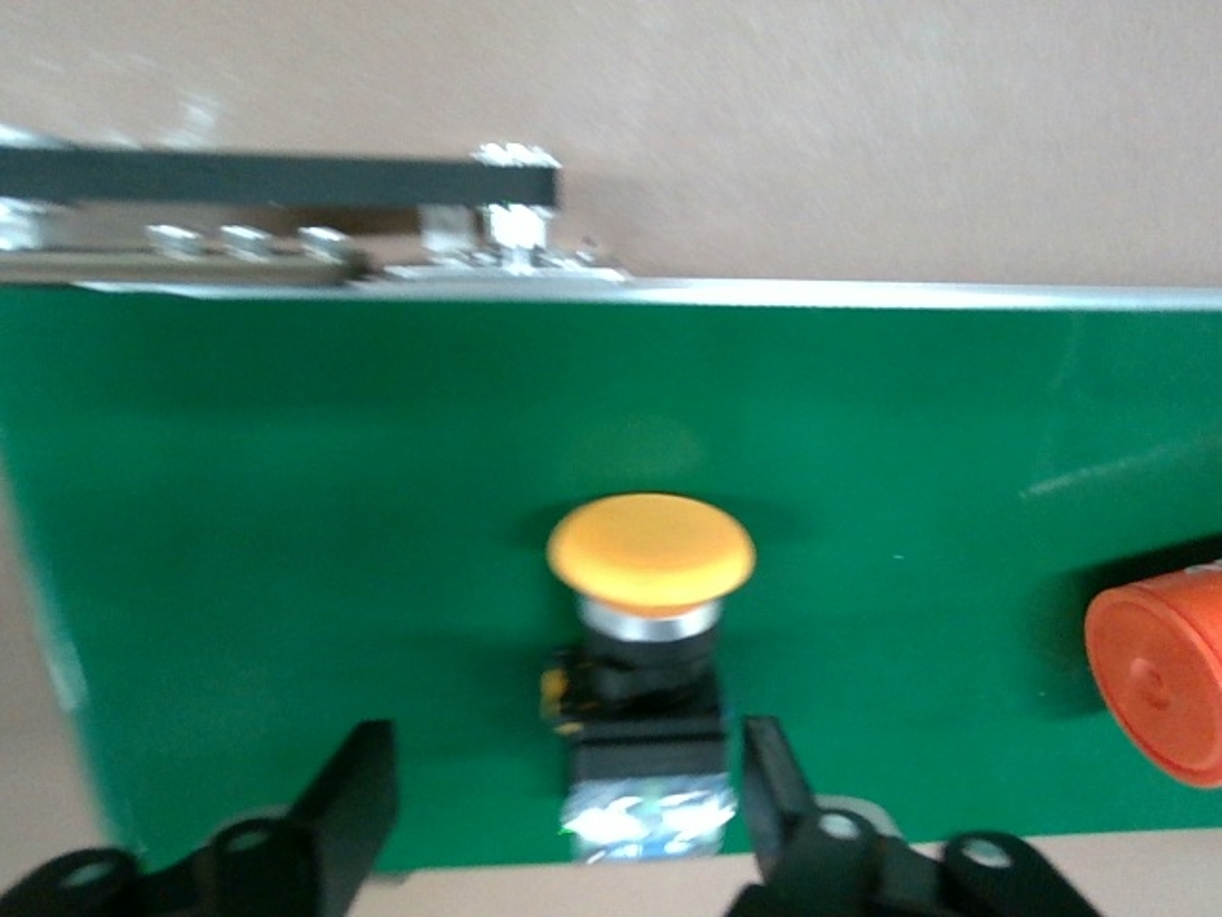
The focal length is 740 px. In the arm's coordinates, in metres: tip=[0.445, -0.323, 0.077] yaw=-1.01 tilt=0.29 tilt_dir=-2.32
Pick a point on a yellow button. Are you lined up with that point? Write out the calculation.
Yellow button: pixel (650, 572)
Where the gripper would land: (570, 746)
Gap right in the image ≈ 0.018 m
Gap up in the image ≈ 0.043 m
Image right, in the arm's axes = (cos(yaw), sin(yaw)) = (cos(-1.01), sin(-1.01)) = (0.532, -0.847)
Image up, in the arm's axes = (-sin(yaw), cos(yaw)) = (0.847, 0.532)
Move = gap right * image right + gap up * image up = 0.018 * (0.532, -0.847) + 0.043 * (0.847, 0.532) = (0.046, 0.008) m
New position = tip + move = (0.445, -0.323) + (0.046, 0.008) = (0.491, -0.315) m
Length of the move = sqrt(0.046^2 + 0.008^2) = 0.047 m
Lined up (within 0.02 m)? 0.047 >= 0.02, so no
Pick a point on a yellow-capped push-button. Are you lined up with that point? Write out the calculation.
Yellow-capped push-button: pixel (646, 658)
Where the gripper would land: (570, 746)
Gap right in the image ≈ 0.017 m
Gap up in the image ≈ 0.023 m
Image right, in the arm's axes = (cos(yaw), sin(yaw)) = (cos(-1.01), sin(-1.01)) = (0.532, -0.847)
Image up, in the arm's axes = (-sin(yaw), cos(yaw)) = (0.847, 0.532)
Move = gap right * image right + gap up * image up = 0.017 * (0.532, -0.847) + 0.023 * (0.847, 0.532) = (0.029, -0.002) m
New position = tip + move = (0.445, -0.323) + (0.029, -0.002) = (0.474, -0.325) m
Length of the move = sqrt(0.029^2 + (-0.002)^2) = 0.029 m
Lined up (within 0.02 m)? 0.029 >= 0.02, so no
